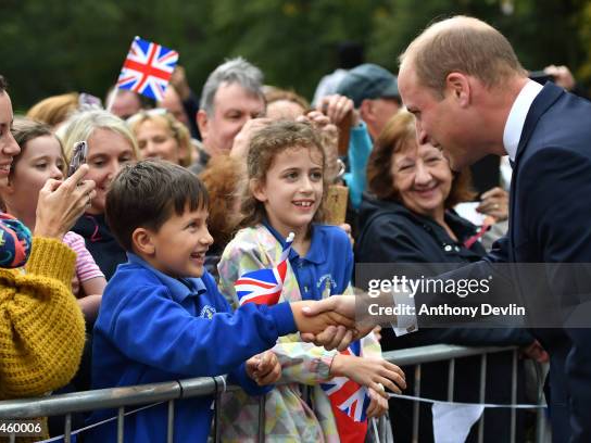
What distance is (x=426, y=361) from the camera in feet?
16.9

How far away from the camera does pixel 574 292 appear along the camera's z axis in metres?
3.59

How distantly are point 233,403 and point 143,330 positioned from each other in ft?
2.32

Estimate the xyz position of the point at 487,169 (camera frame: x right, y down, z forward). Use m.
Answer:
(1.18, -0.32, 6.89)

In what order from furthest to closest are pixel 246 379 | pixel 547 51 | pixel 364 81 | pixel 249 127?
pixel 547 51
pixel 364 81
pixel 249 127
pixel 246 379

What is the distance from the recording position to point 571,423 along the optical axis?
11.7ft

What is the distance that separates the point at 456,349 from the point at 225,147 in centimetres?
234

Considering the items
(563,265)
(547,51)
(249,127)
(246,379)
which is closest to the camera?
(563,265)

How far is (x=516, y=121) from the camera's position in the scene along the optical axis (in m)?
3.99

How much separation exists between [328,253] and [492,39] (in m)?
1.29

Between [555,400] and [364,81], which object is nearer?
[555,400]

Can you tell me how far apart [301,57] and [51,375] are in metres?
22.4

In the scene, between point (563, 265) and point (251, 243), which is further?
point (251, 243)

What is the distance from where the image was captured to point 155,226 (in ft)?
14.0

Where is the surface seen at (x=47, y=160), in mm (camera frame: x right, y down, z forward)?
(-1071, -265, 4840)

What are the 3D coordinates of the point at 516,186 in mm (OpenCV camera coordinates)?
(739, -118, 3752)

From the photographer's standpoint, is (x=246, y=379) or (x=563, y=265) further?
(x=246, y=379)

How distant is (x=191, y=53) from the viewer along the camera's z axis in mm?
29703

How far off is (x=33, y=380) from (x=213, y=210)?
1737 mm

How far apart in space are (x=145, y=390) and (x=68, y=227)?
683mm

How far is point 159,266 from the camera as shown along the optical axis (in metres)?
4.28

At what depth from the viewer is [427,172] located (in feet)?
19.4

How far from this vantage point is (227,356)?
4.00m
